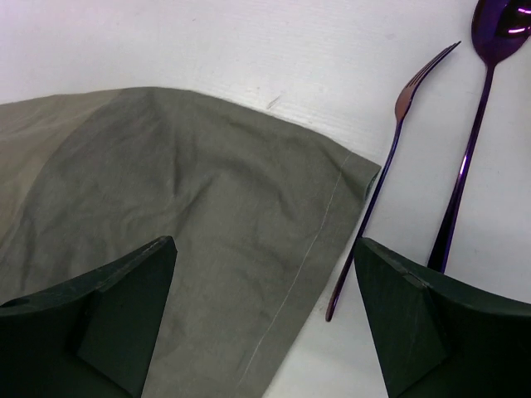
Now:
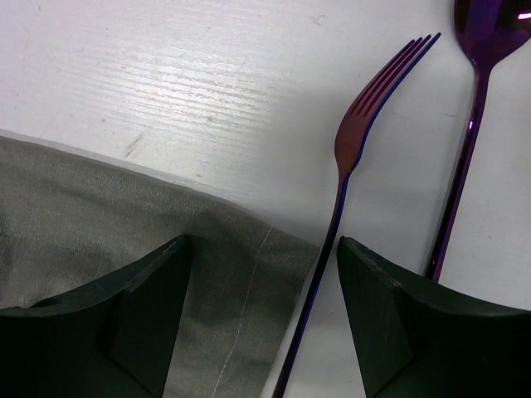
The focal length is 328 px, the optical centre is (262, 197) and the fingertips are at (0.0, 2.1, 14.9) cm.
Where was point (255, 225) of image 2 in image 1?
[341, 150]
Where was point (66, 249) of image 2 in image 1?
[225, 159]
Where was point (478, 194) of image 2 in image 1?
[488, 143]
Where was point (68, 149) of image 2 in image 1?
[236, 102]
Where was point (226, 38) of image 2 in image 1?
[335, 45]
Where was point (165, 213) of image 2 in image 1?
[287, 141]
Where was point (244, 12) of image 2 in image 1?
[346, 32]
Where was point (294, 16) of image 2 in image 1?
[375, 34]
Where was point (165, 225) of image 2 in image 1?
[286, 148]
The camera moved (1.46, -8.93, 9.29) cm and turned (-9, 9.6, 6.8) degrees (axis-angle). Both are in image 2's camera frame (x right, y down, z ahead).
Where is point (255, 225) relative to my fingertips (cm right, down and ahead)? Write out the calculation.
Same point in image 1: (341, 150)
Lens distortion: small
Corrected for the turn = (341, 150) rotated by (9, -9.6, -6.8) degrees = (277, 92)
Parallax in y = 92 - 225 = -133 px
Pixels from centre = 92 - 197 = -105 px
Depth = (focal length * move down - pixels from centre * move ahead) / parallax = (328 * (-8.93) - (-105) * 9.29) / (-133) = (-2929.04 - (-975.45)) / (-133) = -1953.59 / (-133) = 14.7 cm
Right of the camera = (x - centre x) * depth / focal length = (255 - 262) * 14.7 / 328 = -0.3 cm
Down from the camera = (y - centre y) * depth / focal length = (225 - 197) * 14.7 / 328 = 1.3 cm
Offset = (right, down, depth) - fingertips = (-0.3, 1.3, 14.7) - (0.0, 2.1, 14.9) = (-0.3, -0.8, -0.2) cm
Would the fingertips close on that exact spot? maybe
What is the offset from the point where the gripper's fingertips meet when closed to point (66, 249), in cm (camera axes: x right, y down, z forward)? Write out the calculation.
Same point in image 1: (225, 159)
Lens distortion: small
Corrected for the turn = (225, 159) rotated by (9, -9.6, -6.8) degrees = (158, 111)
Parallax in y = 111 - 249 = -138 px
Pixels from centre = 111 - 197 = -86 px
Depth = (focal length * move down - pixels from centre * move ahead) / parallax = (328 * (-8.93) - (-86) * 9.29) / (-138) = (-2929.04 - (-798.94)) / (-138) = -2130.1 / (-138) = 15.4 cm
Right of the camera = (x - centre x) * depth / focal length = (66 - 262) * 15.4 / 328 = -9.2 cm
Down from the camera = (y - centre y) * depth / focal length = (249 - 197) * 15.4 / 328 = 2.4 cm
Offset = (right, down, depth) - fingertips = (-9.2, 2.4, 15.4) - (0.0, 2.1, 14.9) = (-9.2, 0.3, 0.5) cm
Would the fingertips close on that exact spot? no
